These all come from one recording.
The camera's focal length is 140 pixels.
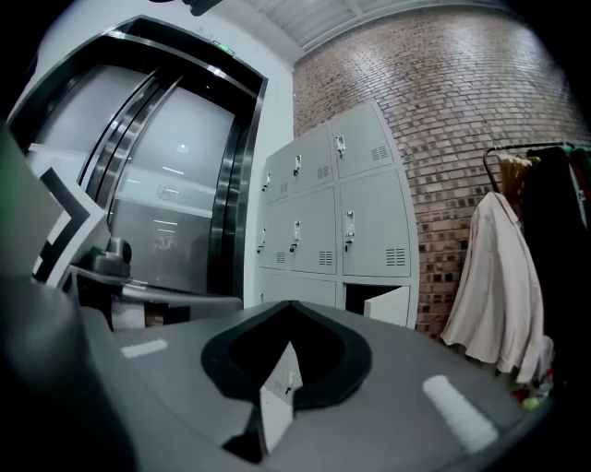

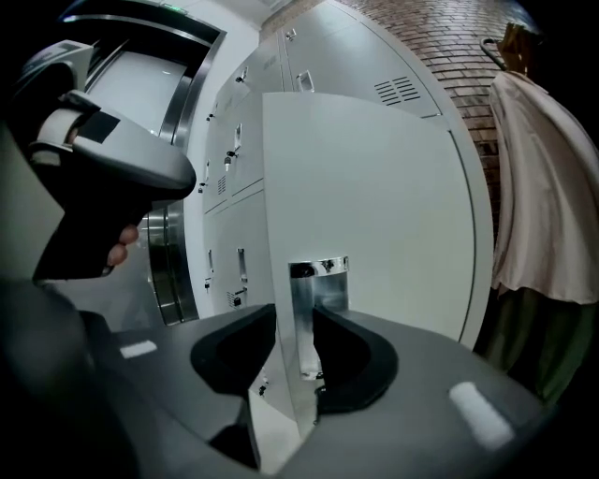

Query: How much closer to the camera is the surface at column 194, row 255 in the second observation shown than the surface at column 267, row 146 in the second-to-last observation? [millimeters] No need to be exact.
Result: 568
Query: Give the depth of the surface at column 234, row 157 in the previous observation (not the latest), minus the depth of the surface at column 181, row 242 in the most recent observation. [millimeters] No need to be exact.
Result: 564
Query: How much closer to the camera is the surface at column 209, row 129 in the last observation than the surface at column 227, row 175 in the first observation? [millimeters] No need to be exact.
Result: 445
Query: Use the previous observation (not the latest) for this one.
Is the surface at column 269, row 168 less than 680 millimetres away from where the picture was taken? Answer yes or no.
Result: no
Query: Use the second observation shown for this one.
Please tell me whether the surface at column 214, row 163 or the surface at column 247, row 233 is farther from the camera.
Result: surface at column 214, row 163
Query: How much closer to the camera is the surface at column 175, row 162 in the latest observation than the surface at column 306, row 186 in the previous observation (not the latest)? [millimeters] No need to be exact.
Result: 691
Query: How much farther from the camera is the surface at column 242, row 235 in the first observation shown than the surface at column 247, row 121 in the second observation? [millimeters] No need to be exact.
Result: 506
